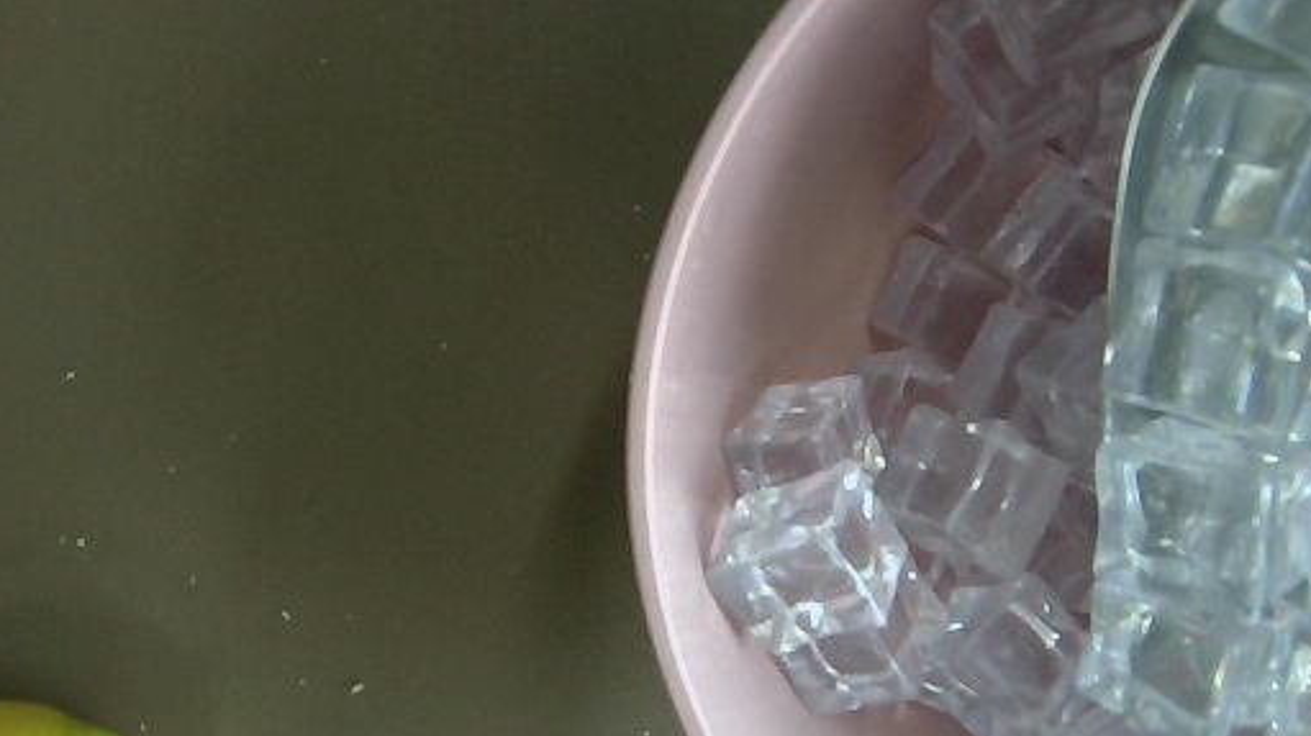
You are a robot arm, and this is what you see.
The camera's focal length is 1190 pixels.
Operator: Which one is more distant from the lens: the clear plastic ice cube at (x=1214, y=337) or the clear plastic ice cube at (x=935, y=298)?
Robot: clear plastic ice cube at (x=935, y=298)
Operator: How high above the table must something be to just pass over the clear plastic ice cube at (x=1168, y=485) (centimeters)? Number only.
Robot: 8.8
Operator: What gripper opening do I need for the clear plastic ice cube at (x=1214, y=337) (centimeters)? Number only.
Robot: 2.5
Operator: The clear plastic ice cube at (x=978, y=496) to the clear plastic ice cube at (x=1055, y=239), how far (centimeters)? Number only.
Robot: 4.9
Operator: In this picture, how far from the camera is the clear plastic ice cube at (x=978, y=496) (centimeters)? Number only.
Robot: 20.3
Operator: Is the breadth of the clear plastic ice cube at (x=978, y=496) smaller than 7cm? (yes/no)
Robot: yes
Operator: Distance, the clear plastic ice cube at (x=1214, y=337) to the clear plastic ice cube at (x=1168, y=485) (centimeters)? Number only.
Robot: 2.2
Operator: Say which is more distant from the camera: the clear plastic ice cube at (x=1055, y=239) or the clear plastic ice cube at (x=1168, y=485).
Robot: clear plastic ice cube at (x=1055, y=239)
